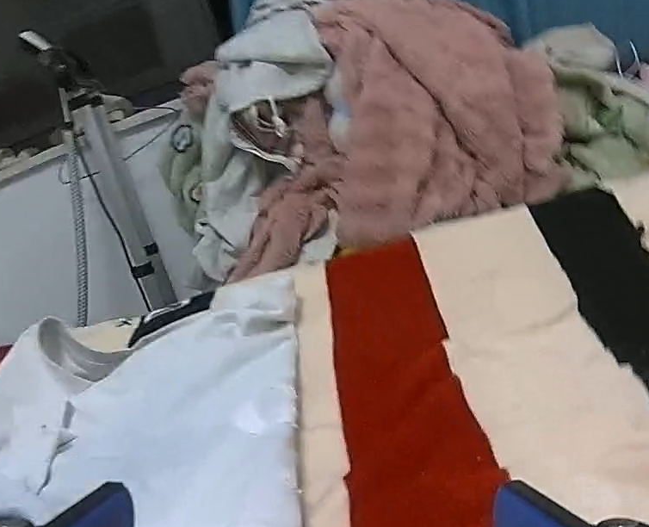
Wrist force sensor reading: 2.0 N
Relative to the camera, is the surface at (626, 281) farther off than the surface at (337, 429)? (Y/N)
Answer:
Y.
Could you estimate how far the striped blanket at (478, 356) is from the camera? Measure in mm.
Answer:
Approx. 436 millimeters.
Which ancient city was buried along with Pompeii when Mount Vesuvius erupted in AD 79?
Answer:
Herculaneum was also buried by that eruption of Mount Vesuvius.
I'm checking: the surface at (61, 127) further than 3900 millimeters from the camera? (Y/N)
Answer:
N.
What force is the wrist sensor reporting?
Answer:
The wrist sensor is reporting a force of 2.0 N.
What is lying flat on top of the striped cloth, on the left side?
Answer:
A white shirt
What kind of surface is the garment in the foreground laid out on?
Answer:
A striped cloth
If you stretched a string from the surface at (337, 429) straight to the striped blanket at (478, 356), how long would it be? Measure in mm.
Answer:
Approx. 114 millimeters.
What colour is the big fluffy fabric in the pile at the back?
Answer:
The big fluffy fabric is dusty pink.
